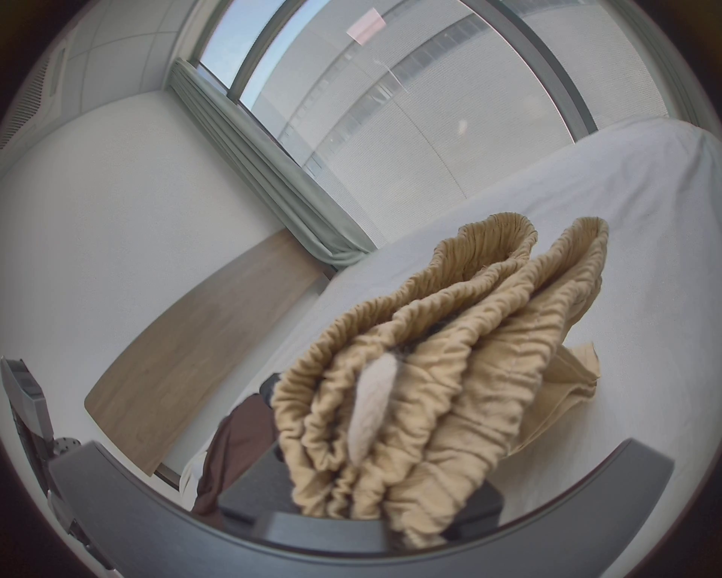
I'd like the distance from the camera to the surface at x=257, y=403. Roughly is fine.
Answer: The surface at x=257, y=403 sits about 15 inches away.
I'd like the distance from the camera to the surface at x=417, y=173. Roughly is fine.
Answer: The surface at x=417, y=173 sits about 36 inches away.
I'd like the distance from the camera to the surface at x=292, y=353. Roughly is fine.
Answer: The surface at x=292, y=353 sits about 26 inches away.
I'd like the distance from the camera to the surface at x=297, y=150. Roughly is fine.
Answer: The surface at x=297, y=150 sits about 42 inches away.
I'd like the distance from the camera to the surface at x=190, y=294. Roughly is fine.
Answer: The surface at x=190, y=294 sits about 28 inches away.
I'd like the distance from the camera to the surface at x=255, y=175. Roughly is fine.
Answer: The surface at x=255, y=175 sits about 40 inches away.
